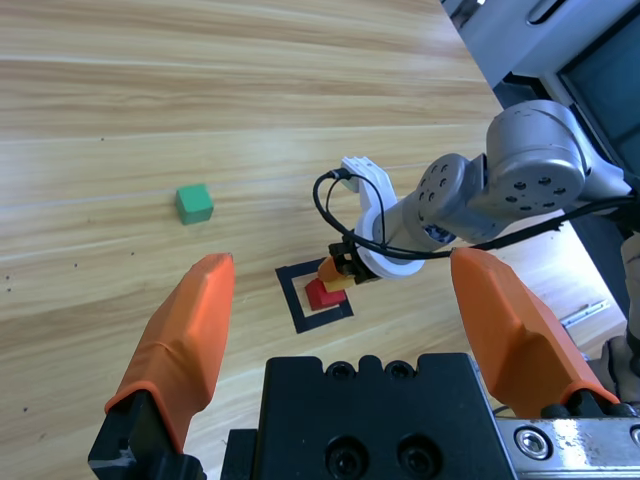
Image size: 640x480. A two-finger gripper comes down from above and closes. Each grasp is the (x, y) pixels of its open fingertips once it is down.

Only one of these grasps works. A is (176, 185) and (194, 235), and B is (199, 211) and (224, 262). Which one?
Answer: A

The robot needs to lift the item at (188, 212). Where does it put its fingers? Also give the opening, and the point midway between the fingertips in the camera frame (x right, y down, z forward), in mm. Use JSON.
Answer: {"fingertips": [[180, 184], [204, 233]], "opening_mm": 85, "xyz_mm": [-184, -50, 572]}

